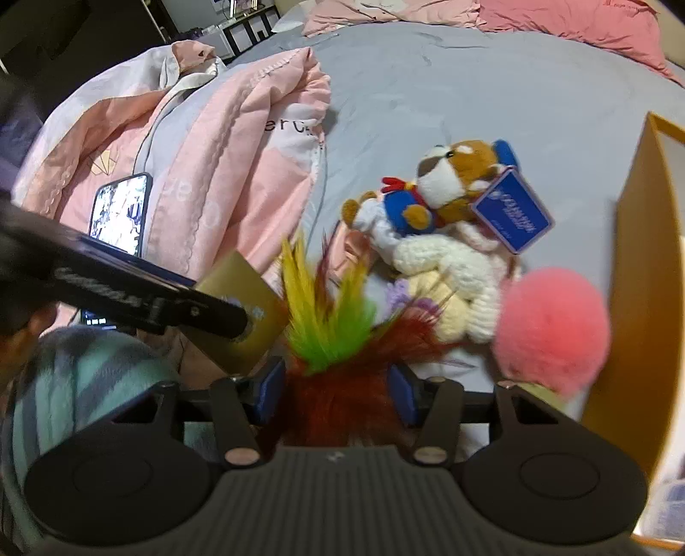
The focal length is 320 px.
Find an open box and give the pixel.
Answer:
(633, 278)

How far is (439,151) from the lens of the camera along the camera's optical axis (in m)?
0.19

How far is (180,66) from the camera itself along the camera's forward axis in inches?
12.35

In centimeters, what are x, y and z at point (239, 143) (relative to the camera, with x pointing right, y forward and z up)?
(-9.3, 27.3, 13.8)

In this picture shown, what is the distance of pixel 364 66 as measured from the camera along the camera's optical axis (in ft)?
1.77

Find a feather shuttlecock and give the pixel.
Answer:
(334, 325)

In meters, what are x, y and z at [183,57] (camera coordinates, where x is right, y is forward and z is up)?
(-0.207, 0.312, 0.311)

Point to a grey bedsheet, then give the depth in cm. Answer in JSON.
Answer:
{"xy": [450, 107], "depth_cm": 38.2}

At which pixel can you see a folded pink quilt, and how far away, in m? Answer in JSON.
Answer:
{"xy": [223, 171], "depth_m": 0.261}

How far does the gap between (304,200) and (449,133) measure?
0.667ft

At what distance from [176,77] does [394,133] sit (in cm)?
29.4

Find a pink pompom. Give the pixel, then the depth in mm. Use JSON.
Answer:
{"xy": [552, 325], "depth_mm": 142}

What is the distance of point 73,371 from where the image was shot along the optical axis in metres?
0.12

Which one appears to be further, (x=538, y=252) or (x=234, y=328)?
(x=538, y=252)

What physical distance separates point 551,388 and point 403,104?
42.5 centimetres

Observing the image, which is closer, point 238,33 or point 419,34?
point 419,34

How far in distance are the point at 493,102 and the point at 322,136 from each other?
259 mm

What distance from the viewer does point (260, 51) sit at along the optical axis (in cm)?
88.8

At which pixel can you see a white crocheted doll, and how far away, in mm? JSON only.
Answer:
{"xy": [445, 261], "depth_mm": 181}

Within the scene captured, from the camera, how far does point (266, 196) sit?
11.83 inches

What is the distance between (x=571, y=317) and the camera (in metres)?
0.14

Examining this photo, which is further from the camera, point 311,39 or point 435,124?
point 311,39

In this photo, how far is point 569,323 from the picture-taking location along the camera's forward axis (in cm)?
13.7
